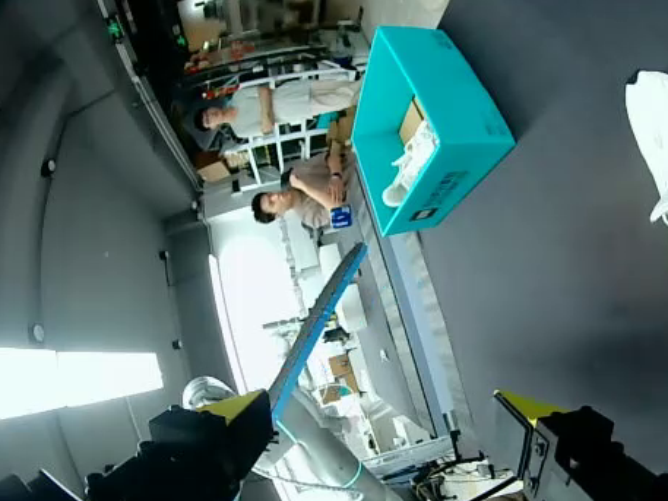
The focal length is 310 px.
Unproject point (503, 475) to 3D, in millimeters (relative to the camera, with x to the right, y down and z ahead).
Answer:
(1031, 1424, 1335)

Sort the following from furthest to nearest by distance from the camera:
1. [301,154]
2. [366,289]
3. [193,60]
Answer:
[301,154] > [193,60] > [366,289]

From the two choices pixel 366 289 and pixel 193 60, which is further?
pixel 193 60

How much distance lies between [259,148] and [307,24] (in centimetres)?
195.5

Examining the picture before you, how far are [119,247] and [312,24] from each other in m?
3.60

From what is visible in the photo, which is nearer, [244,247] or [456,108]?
[456,108]

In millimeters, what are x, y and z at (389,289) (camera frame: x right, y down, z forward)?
(238, 169, 1295)

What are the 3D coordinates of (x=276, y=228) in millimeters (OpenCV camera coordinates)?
(-908, -355, 4826)

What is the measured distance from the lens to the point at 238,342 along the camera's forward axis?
4.50 m

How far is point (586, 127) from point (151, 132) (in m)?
4.33

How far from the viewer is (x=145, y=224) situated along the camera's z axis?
4159 millimetres

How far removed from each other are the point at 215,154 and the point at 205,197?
0.88 metres

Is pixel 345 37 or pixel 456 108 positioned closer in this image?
pixel 456 108

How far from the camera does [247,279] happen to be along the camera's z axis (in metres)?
4.72

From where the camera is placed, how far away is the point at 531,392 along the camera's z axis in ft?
1.45

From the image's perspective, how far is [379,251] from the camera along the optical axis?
1329mm

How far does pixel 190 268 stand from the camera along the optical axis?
15.658 feet

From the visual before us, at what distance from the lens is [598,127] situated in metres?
0.23

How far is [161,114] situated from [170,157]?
0.79 metres

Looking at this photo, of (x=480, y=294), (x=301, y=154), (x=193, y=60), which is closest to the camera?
(x=480, y=294)

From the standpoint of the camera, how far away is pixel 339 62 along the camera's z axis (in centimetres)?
294.3

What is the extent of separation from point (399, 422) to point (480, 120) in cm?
266.0

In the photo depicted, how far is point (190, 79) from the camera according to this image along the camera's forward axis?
8.525 feet
